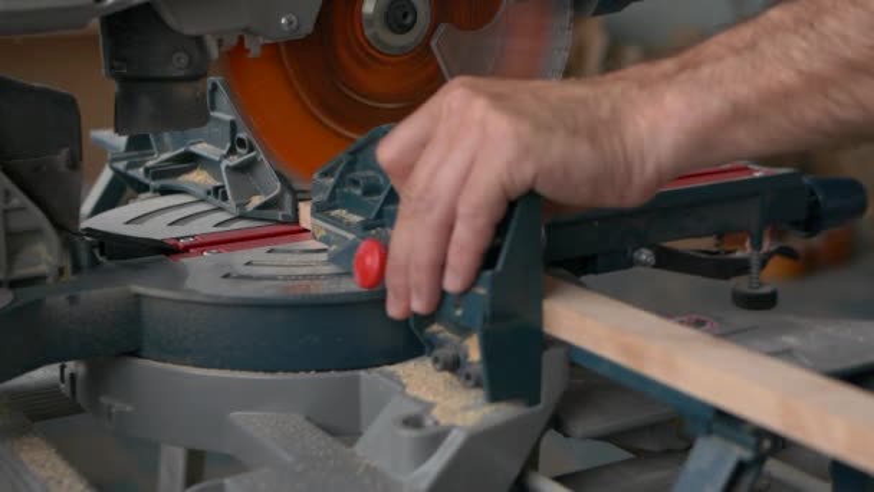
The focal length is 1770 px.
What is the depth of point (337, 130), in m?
1.219
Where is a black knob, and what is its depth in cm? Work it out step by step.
Pixel: (833, 203)
Edge pixels: (792, 226), (863, 186)
Size in pixels = sqrt((863 - 792)^2 + (226 - 186)^2) = 81 px
Actual size ≈ 5.5 cm
Depth = focal length * actual size / size in pixels = 1770 * 5.5 / 81 = 120.2 cm
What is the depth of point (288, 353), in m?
0.986
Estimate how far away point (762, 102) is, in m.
0.862
